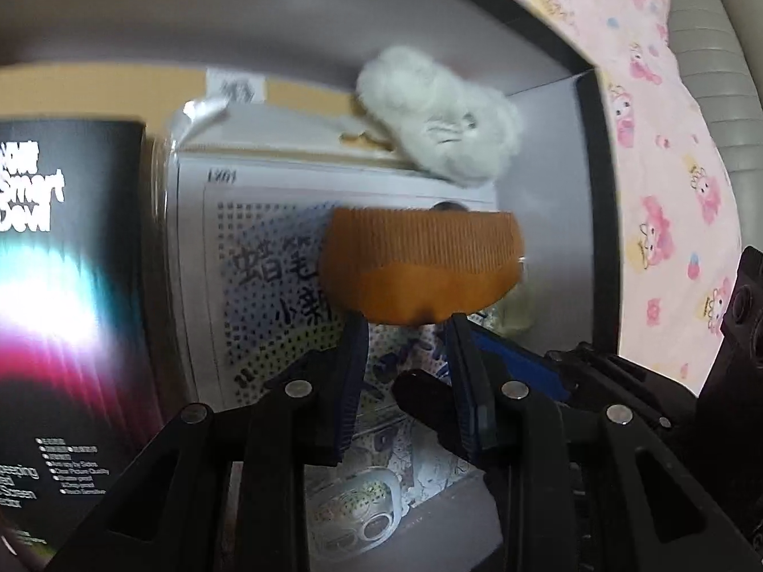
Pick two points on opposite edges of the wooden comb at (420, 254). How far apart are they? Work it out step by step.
Physical span ≈ 4.2 cm
Endpoints: (420, 325), (421, 209)
Span in pixels = √((421 - 420)² + (325 - 209)²) = 116 px
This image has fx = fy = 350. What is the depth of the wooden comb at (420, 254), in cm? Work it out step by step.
Depth = focal length × physical span / span in pixels = 350 × 4.2 / 116 = 12.7 cm
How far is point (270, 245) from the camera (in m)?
0.111
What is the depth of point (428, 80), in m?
0.135
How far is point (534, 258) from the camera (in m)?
0.191
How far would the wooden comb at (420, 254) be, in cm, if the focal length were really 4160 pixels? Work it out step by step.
Depth = focal length × physical span / span in pixels = 4160 × 4.2 / 116 = 150.6 cm
